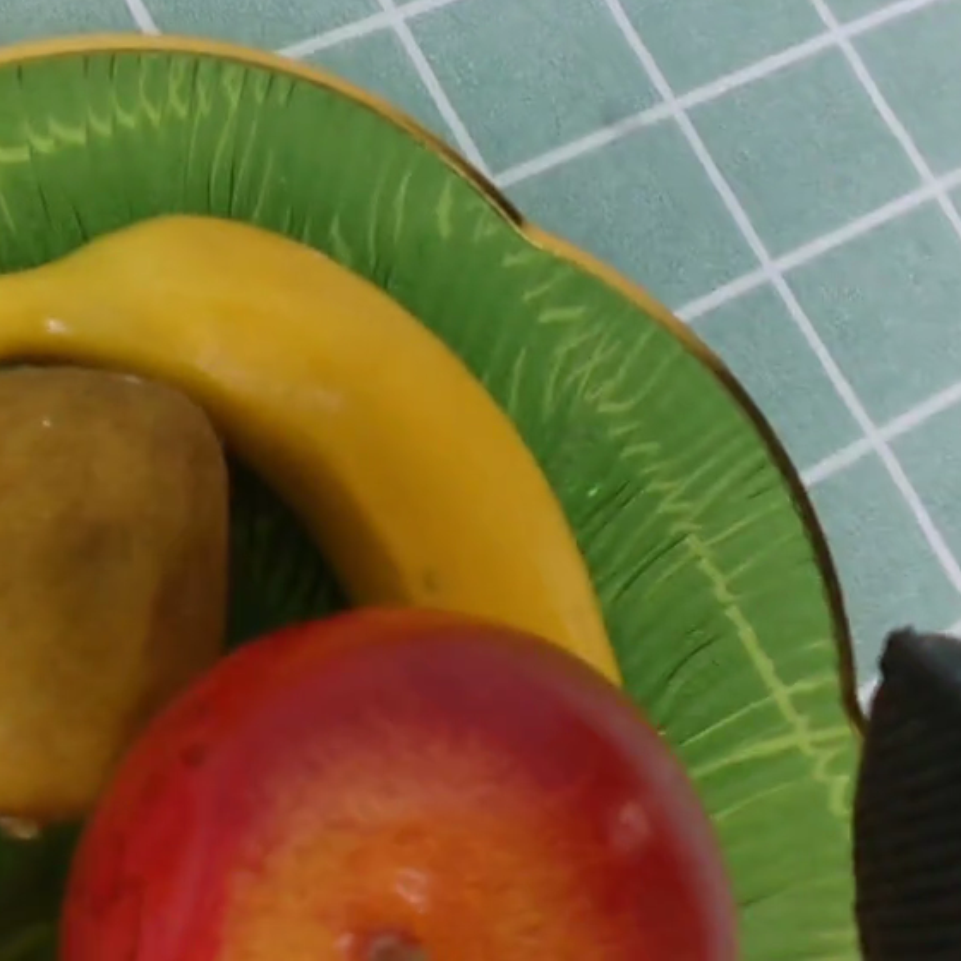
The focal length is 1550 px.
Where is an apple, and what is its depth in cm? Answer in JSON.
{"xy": [397, 791], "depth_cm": 16.3}
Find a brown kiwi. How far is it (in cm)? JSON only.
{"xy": [54, 568], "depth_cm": 20.6}
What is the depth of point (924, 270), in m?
0.337
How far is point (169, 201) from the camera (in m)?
0.264
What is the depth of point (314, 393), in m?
0.240
